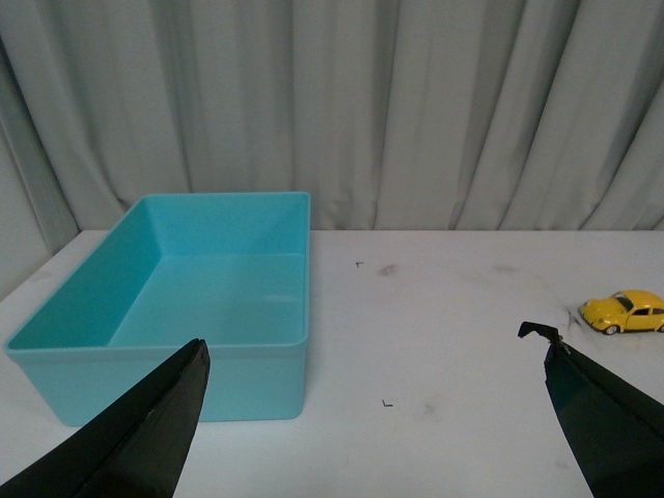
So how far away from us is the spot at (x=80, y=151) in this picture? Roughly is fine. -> roughly 0.57 m
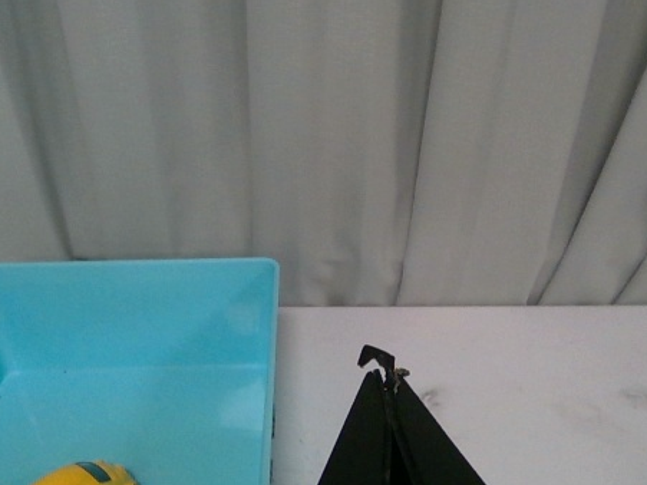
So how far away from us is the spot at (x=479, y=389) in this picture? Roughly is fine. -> roughly 0.47 m
